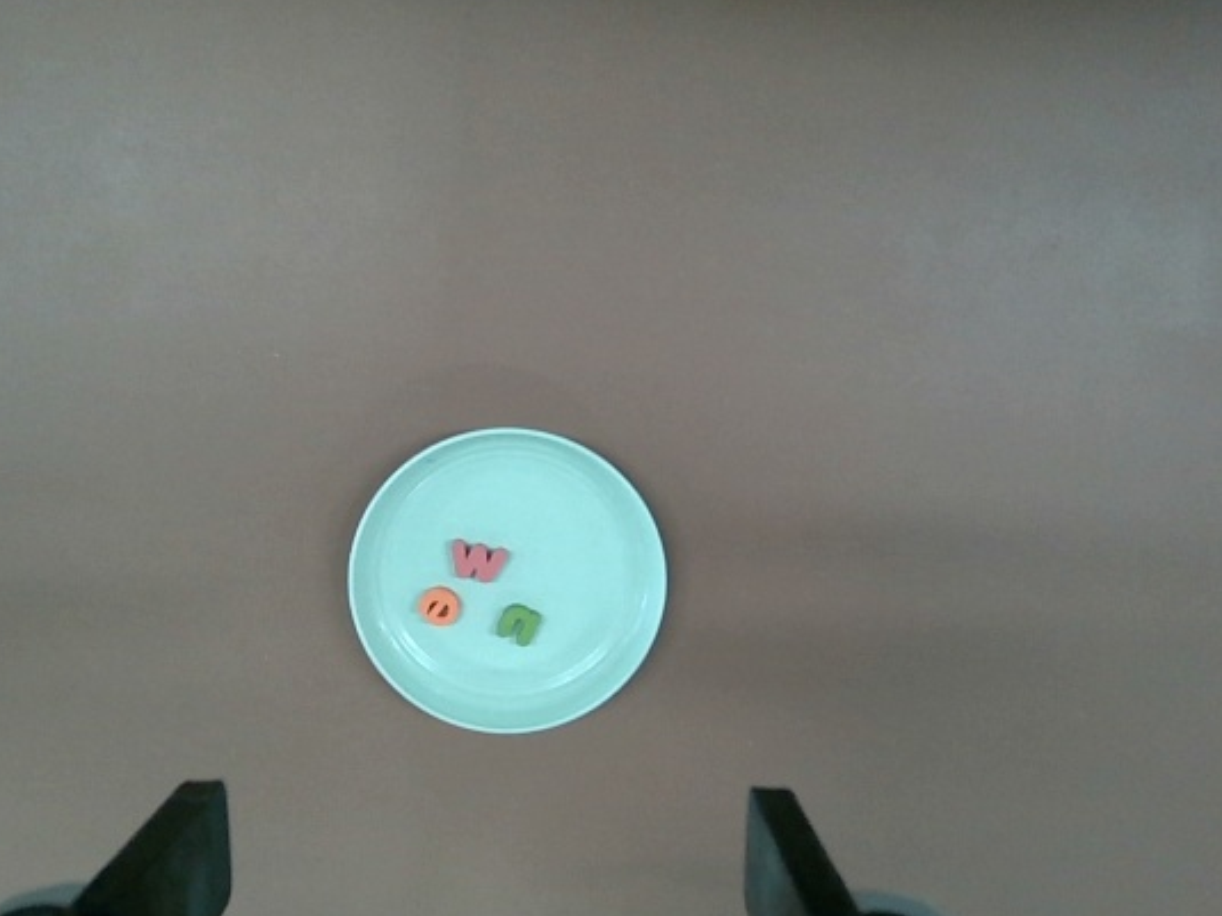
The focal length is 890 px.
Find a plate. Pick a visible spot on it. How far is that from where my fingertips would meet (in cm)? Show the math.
Where the fingertips would meet: at (495, 807), depth ≈ 16.4 cm
Plate: at (551, 624), depth ≈ 58.2 cm
Ahead = object depth − fingertip depth = 58.2 − 16.4 = 41.8 cm
Right of the fingertips ≈ 0.9 cm
Down from the fingertips ≈ 3.2 cm
Total distance = √(ahead² + right² + down²) = √(41.8² + 0.9² + 3.2²) = 41.9 cm
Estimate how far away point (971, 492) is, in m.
0.574
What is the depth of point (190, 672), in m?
0.587
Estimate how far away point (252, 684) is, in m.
0.590
